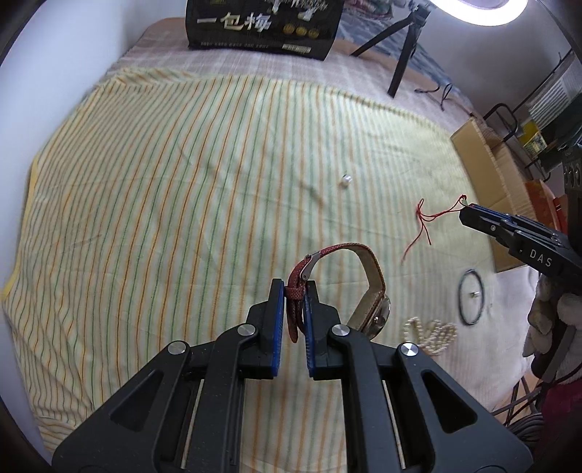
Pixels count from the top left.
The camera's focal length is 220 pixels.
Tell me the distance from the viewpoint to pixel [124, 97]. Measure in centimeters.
Pixel [124, 97] sits about 17.7 cm away.
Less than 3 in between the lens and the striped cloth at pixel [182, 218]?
no
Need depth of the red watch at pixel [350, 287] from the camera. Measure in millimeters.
173 mm, roughly.
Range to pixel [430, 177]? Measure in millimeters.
About 249 mm.
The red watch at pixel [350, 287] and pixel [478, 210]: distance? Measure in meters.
Looks like 0.139 m.
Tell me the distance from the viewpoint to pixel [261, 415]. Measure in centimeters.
That's 12.2 cm.
